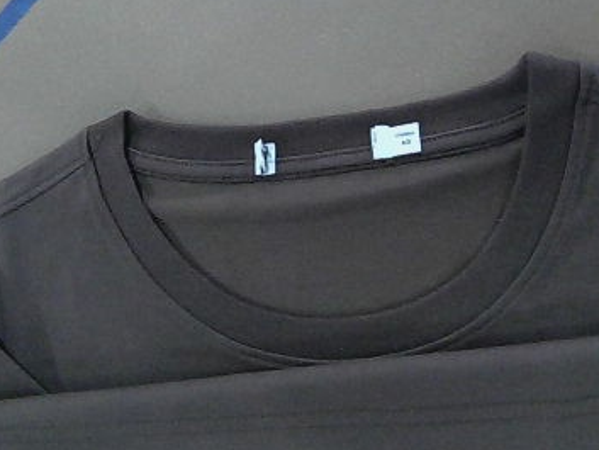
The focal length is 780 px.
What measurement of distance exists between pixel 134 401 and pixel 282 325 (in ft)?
0.240

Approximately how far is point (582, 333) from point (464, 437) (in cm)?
6.0

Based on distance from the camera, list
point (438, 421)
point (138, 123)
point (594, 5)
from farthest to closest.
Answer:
1. point (138, 123)
2. point (438, 421)
3. point (594, 5)

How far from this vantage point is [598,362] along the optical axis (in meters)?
0.295

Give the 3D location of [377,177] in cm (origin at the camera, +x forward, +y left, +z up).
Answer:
(31.3, -3.1, 1.9)

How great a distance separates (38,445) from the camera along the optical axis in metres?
0.351

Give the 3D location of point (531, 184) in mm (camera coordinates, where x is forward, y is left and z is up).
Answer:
(298, -88, 16)

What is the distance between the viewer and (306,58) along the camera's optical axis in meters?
0.317

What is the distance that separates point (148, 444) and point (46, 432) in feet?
0.155

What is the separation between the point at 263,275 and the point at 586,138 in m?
0.137

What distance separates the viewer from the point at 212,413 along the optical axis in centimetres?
33.3

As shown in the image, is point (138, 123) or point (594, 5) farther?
point (138, 123)

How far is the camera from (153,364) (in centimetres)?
33.9

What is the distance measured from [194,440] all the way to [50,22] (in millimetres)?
191

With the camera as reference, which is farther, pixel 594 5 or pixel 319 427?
pixel 319 427

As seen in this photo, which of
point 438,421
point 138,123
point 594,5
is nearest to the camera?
point 594,5

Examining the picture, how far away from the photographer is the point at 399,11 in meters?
0.307

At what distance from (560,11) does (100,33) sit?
191 millimetres

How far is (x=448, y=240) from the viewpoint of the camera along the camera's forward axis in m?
0.308

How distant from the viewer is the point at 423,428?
1.026 feet

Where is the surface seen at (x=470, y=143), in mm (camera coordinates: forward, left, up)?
(303, -66, 32)

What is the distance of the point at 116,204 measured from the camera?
0.340 m
